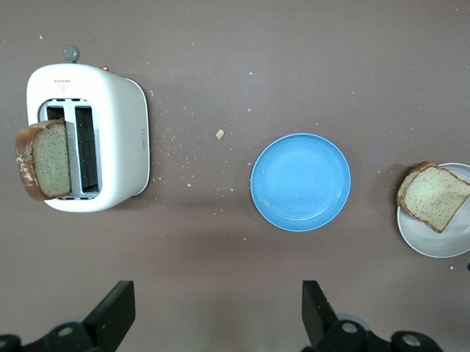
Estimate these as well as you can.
to point at the slice at [41, 142] how must the gripper move in left right and up down
Answer in cm.
Answer: Left: 24 centimetres, then up: 9 centimetres.
to point at the blue plate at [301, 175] how must the gripper move in left right and up down
Answer in cm.
Answer: Right: 14 centimetres, then up: 3 centimetres.
to point at the toaster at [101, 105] how must the gripper move in left right and up down
Answer in cm.
Answer: Left: 19 centimetres, then up: 15 centimetres.
Distance of the toaster from the lens in cm?
Answer: 41 centimetres.
How far in the gripper's pointing direction does the blue plate lie beyond the fingertips in cm?
Answer: 42 centimetres.
The slice at [41, 142]: still ahead of the fingertips after they advance 36 centimetres in the direction they face?
Answer: No.
